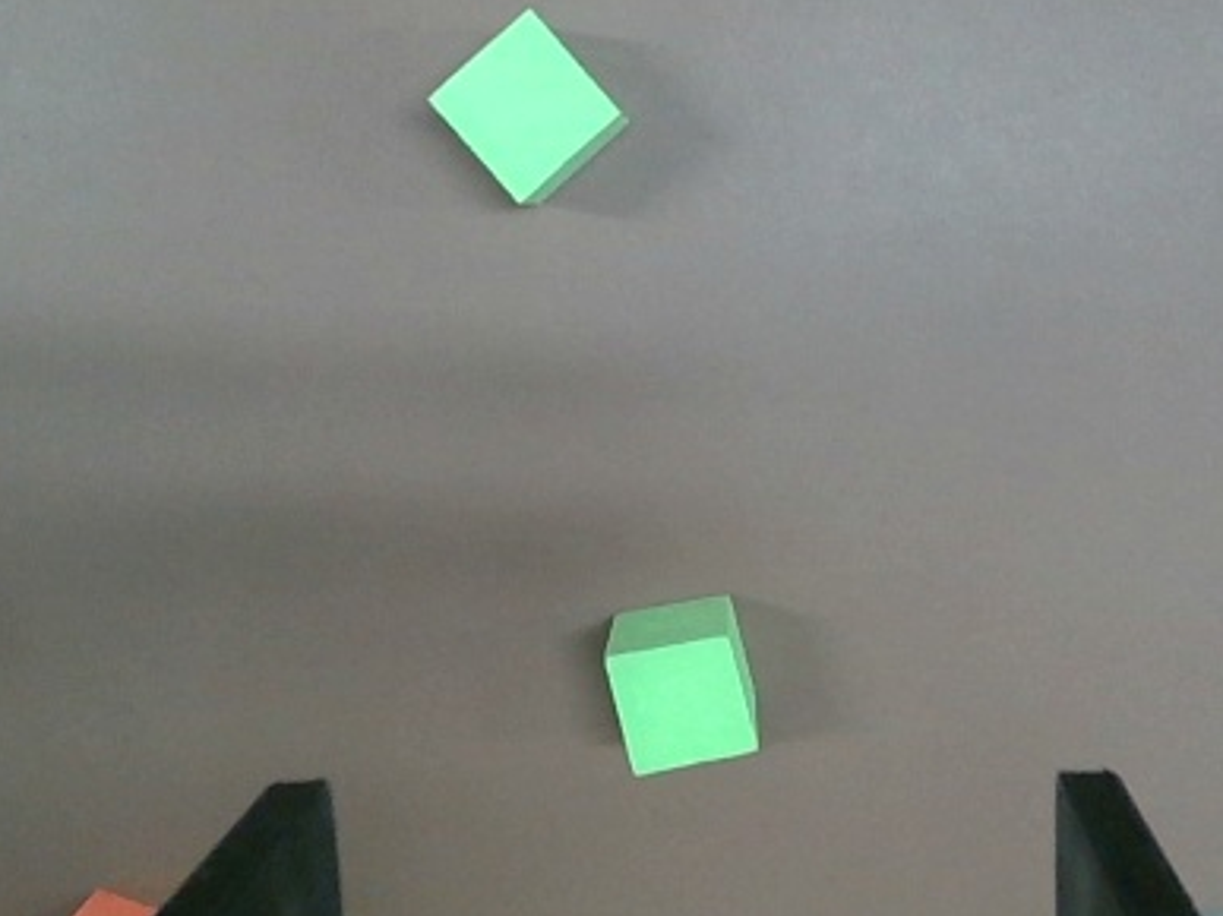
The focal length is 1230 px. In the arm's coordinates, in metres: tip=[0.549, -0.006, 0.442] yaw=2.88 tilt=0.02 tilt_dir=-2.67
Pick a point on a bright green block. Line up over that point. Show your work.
Bright green block: pixel (526, 102)
Spot straight below the gripper: (735, 377)
Gap right in the picture ≈ -0.088 m
Gap up in the picture ≈ 0.129 m
Picture right, in the arm's axes = (cos(yaw), sin(yaw)) = (cos(2.88), sin(2.88)) = (-0.966, 0.259)
Picture up, in the arm's axes = (-sin(yaw), cos(yaw)) = (-0.259, -0.966)
Move = gap right × picture right + gap up × picture up = -0.088 × (-0.966, 0.259) + 0.129 × (-0.259, -0.966) = (0.052, -0.147) m
Goal = tip + move = (0.549, -0.006) + (0.052, -0.147) = (0.601, -0.153) m
Length of the move = √(0.052² + (-0.147)²) = 0.156 m
Lined up already (within 0.02 m)? 0.156 ≥ 0.02, so no
